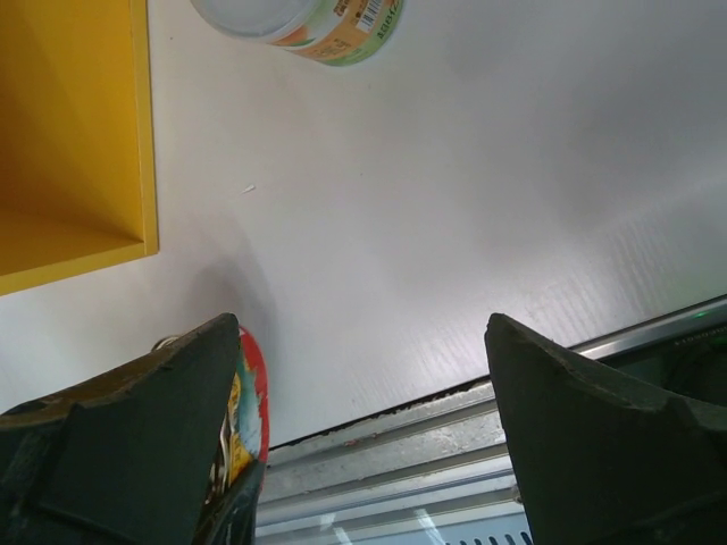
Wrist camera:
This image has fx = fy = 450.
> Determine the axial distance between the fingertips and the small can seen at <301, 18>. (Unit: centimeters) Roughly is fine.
Approximately 11 centimeters.
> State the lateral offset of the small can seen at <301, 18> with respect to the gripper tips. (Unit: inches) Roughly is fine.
Left: 1 inch.
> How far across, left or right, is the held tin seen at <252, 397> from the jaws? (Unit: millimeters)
Left: 71 millimeters.
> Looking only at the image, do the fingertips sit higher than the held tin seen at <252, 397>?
Yes.
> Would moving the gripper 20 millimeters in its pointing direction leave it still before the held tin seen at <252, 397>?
Yes.
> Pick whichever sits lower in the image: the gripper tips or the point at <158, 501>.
The point at <158, 501> is lower in the image.
